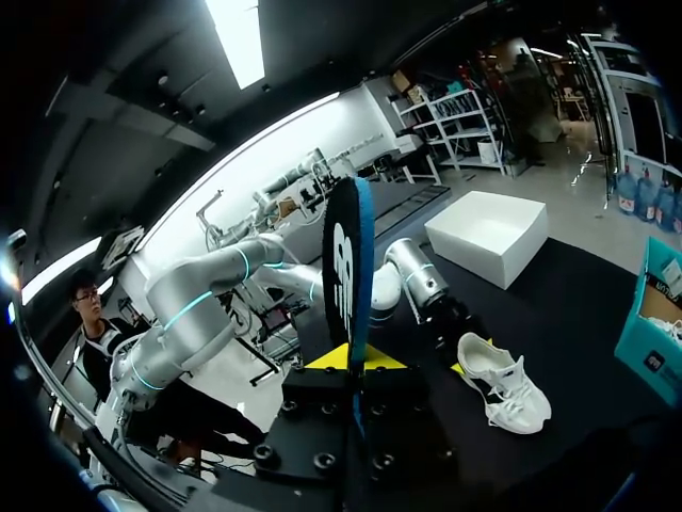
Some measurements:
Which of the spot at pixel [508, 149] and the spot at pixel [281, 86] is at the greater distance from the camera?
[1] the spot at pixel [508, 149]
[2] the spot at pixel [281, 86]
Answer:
2
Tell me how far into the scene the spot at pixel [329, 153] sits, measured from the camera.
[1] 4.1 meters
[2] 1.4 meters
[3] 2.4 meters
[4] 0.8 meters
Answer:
1
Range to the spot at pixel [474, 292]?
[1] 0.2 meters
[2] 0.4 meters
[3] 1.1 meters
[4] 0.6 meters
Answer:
4
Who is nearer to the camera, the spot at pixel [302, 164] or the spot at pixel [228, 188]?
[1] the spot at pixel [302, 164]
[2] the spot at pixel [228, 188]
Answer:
1
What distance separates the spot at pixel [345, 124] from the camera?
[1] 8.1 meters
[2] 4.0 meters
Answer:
2
